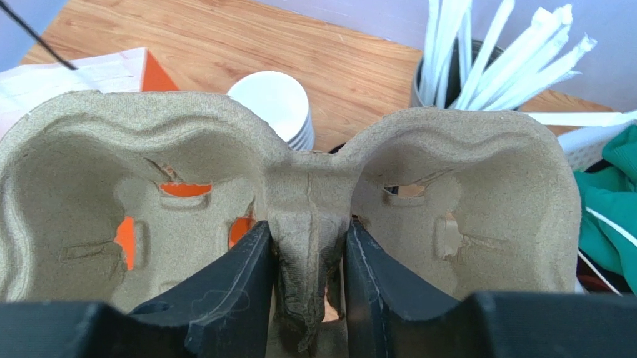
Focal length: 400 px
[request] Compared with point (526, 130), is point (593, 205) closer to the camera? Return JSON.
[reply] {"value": false}
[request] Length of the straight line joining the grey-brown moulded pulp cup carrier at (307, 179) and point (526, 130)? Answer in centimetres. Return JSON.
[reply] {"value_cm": 7.9}
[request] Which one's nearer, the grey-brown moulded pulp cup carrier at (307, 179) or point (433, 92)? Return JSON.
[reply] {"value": "grey-brown moulded pulp cup carrier at (307, 179)"}
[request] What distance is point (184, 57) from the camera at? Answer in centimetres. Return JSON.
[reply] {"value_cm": 63.8}
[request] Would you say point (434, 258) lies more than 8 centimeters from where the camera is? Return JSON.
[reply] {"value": true}
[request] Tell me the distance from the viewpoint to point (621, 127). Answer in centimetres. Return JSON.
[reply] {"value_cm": 40.7}
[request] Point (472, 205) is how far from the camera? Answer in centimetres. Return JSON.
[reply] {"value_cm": 17.6}
